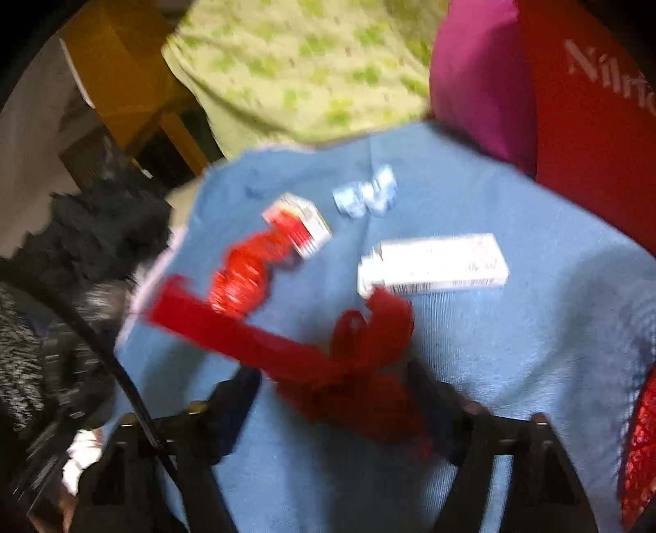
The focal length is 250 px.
1. Is the spot at pixel column 177, row 369 at less than 600 millimeters from the camera? Answer yes or no.
yes
2. What is the distance between the camera and the spot at pixel column 410, row 293 in mm?
200 millimeters
3. If I'm looking through this camera, how far away is the white box @ column 435, row 267 in mm?
182 millimeters
4. Camera-to-spot at pixel column 295, row 203 range in mm?
300 millimeters
